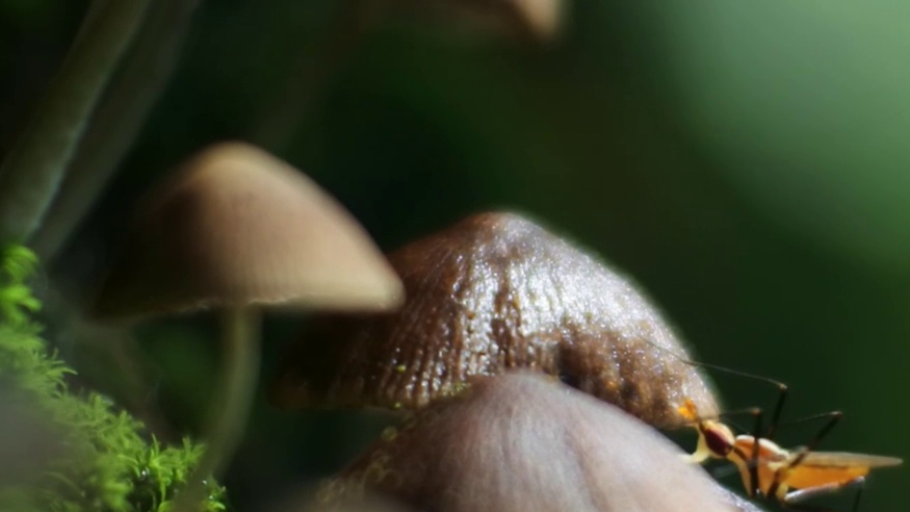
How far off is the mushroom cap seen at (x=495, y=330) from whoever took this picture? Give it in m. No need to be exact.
0.08 meters.
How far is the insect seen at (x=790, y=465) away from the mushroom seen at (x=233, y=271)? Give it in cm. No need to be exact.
Roughly 4 centimeters.
